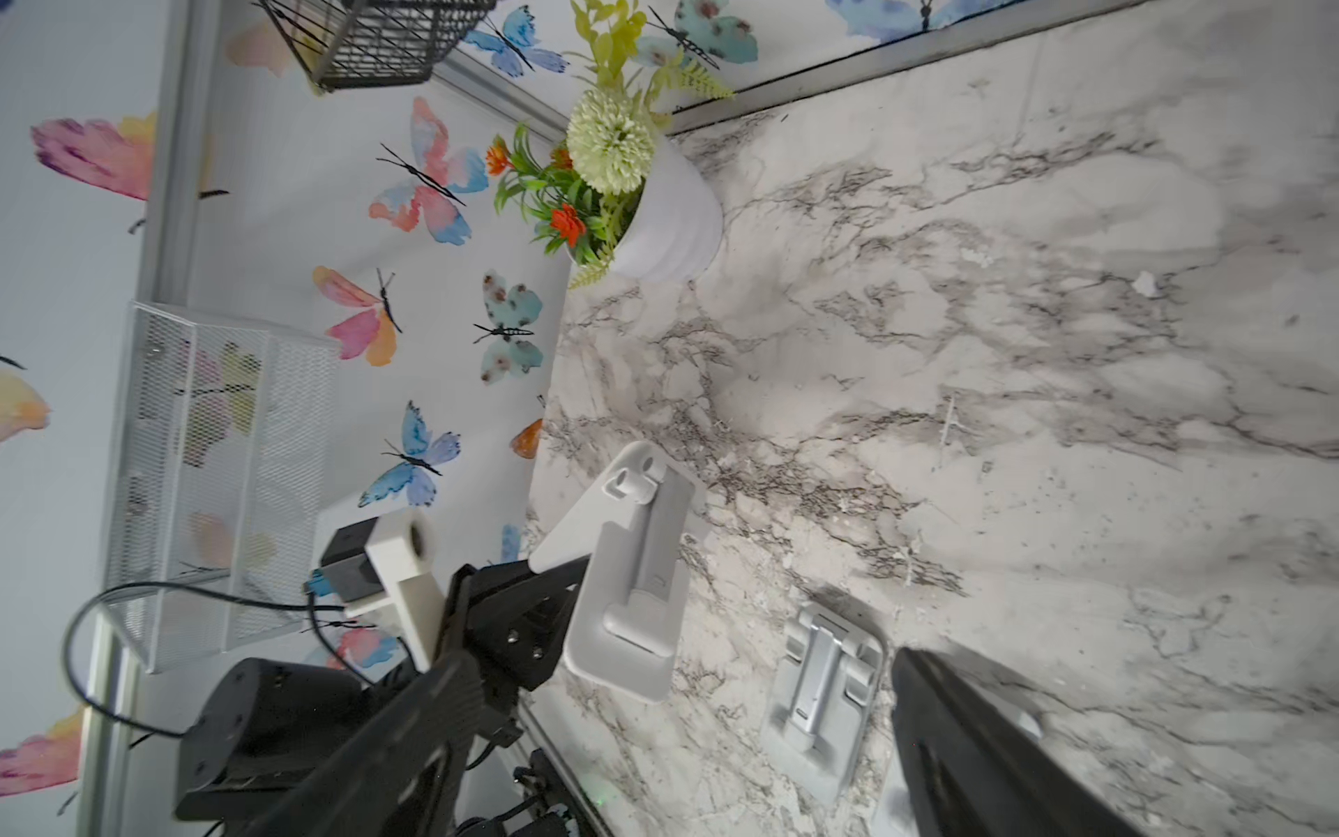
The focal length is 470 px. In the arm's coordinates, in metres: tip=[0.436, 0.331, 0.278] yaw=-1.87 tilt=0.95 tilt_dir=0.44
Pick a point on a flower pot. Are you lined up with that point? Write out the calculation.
Flower pot: pixel (671, 239)
Going straight down, the gripper lands at: (981, 569)
Offset right in the image ≈ -0.189 m
Offset up in the image ≈ 0.245 m
Image right, in the arm's axes = (cos(yaw), sin(yaw)) = (cos(-1.87), sin(-1.87)) = (-0.295, -0.956)
Image up, in the arm's axes = (-sin(yaw), cos(yaw)) = (0.956, -0.295)
Move = offset right · image right + offset up · image up = -0.189 · (-0.295, -0.956) + 0.245 · (0.956, -0.295) = (0.290, 0.108) m
New position = tip + move = (0.436, 0.331) + (0.290, 0.108) = (0.726, 0.439) m
Length of the move = √(0.290² + 0.108²) = 0.309 m
Lined up (within 0.02 m)? 0.309 ≥ 0.02, so no
